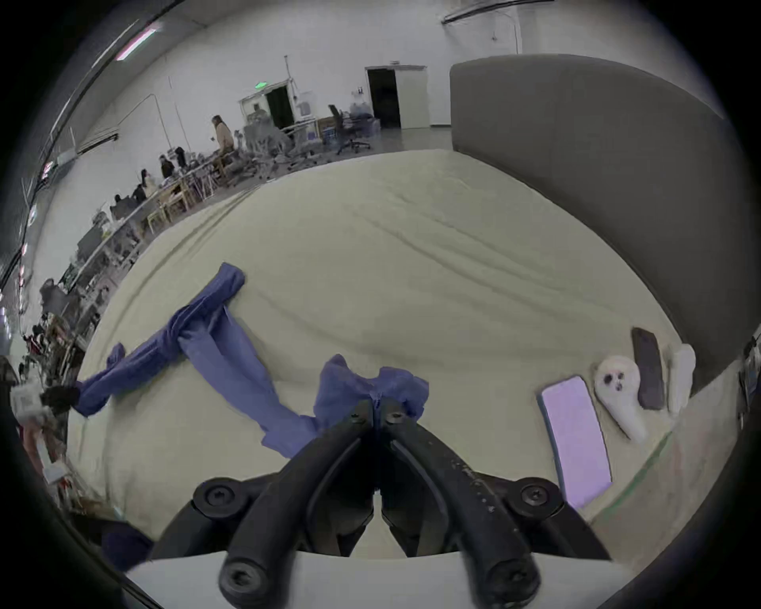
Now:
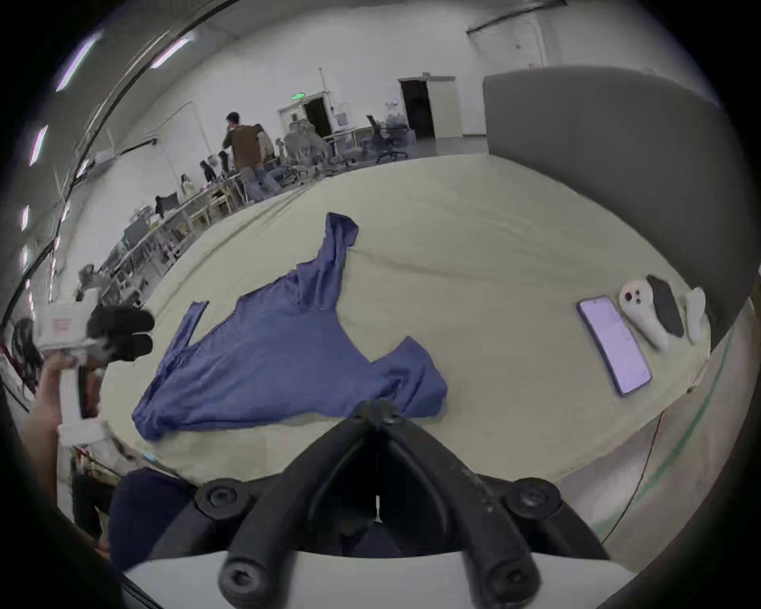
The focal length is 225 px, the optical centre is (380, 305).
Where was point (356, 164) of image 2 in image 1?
[315, 157]
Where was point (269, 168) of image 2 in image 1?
[227, 161]
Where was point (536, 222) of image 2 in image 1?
[501, 251]
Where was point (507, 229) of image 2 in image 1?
[462, 265]
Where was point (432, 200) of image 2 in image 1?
[375, 217]
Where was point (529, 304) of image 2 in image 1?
[474, 395]
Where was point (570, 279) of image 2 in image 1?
[535, 347]
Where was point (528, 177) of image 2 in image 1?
[495, 182]
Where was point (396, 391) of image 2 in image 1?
hidden
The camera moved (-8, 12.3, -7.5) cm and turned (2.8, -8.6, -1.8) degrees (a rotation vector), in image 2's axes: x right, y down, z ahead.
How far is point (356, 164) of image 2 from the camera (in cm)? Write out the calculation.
Same point in image 1: (315, 157)
Lens distortion: too large to triangulate
Depth by eye ≈ 319.5 cm
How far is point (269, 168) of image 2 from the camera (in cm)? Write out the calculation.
Same point in image 1: (227, 161)
Lens distortion: too large to triangulate
Depth by eye ≈ 387.9 cm
